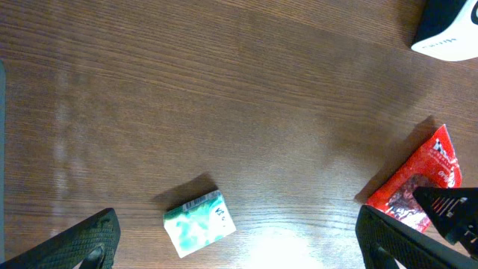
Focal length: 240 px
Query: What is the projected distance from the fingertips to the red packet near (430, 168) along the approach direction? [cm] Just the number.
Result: 22
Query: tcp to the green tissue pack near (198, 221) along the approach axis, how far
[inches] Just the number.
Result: 5
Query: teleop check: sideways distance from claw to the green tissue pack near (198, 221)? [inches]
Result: 2 to the left
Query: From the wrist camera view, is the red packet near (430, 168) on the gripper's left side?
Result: Nope
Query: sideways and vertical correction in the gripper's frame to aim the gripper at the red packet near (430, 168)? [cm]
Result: 28 to the right, 13 down
